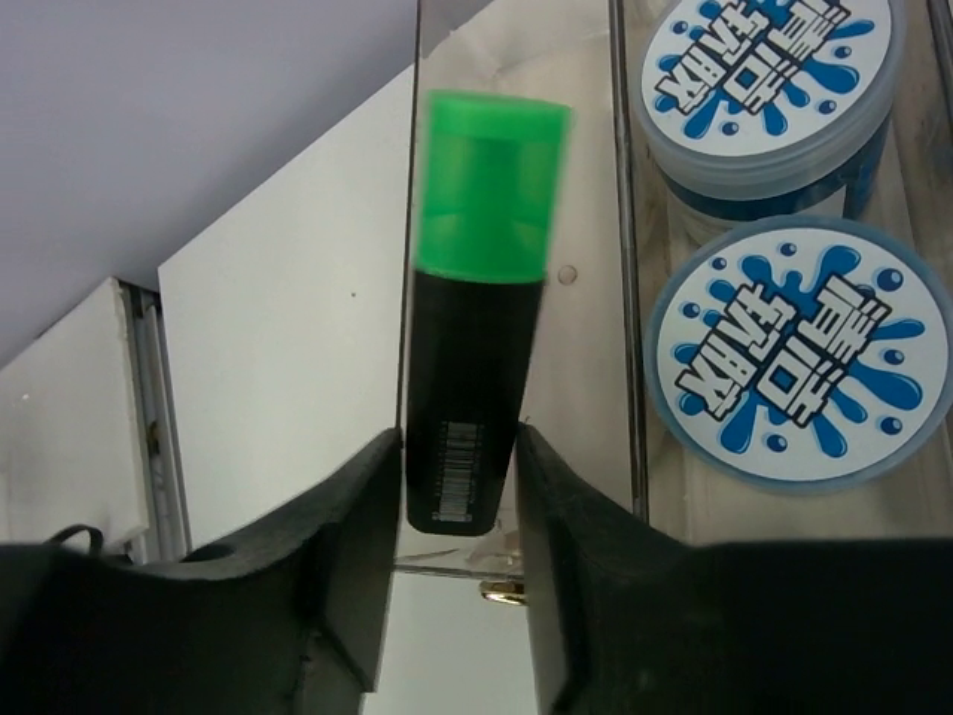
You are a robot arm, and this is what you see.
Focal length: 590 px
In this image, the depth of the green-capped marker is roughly 10 centimeters.
